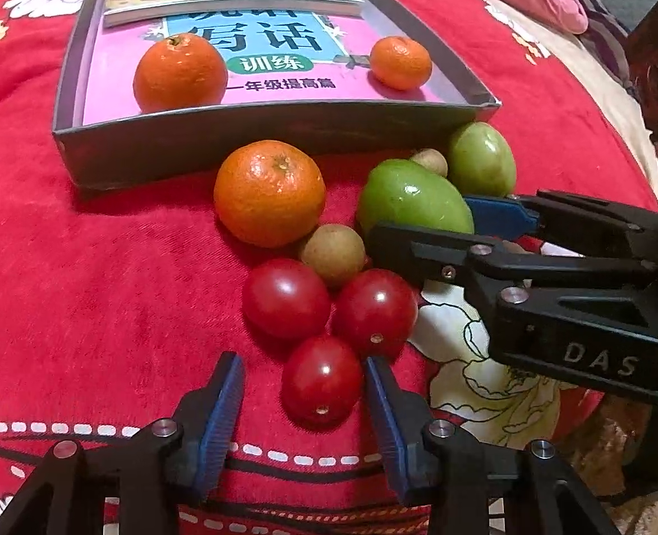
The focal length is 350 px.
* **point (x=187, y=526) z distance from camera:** 8 cm
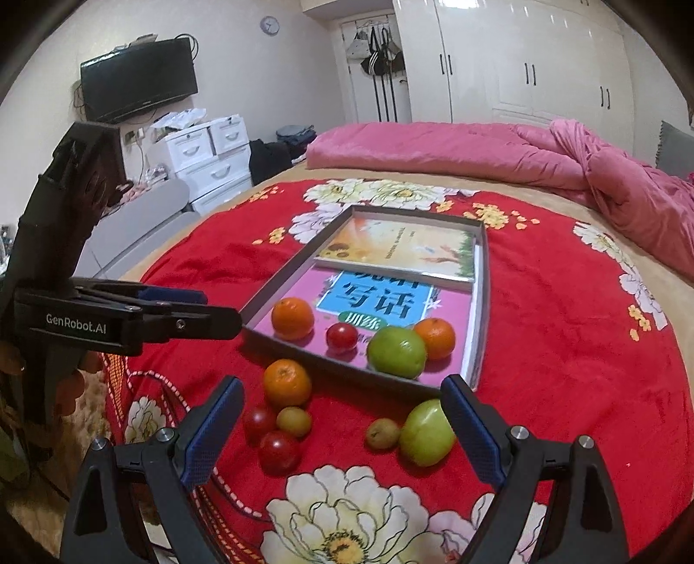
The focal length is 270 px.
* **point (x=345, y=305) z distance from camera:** 29 cm
